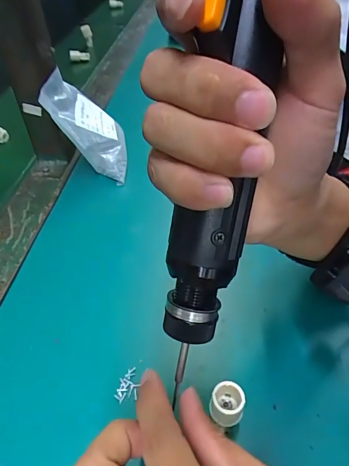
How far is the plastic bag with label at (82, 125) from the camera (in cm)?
43.0
